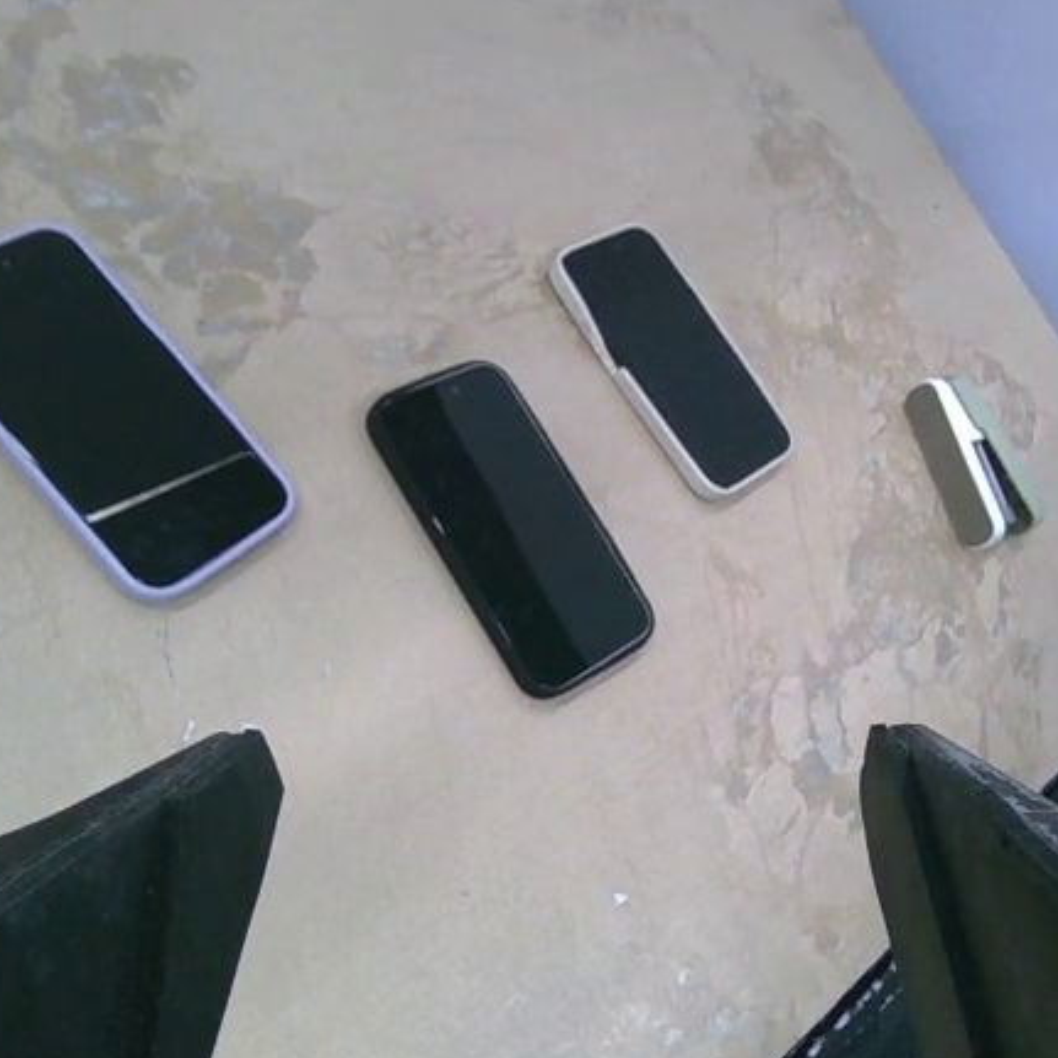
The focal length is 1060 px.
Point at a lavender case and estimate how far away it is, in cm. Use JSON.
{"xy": [87, 408], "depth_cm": 39.2}
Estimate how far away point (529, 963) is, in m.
0.412
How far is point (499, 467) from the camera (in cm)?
47.3
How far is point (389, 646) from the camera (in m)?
0.429
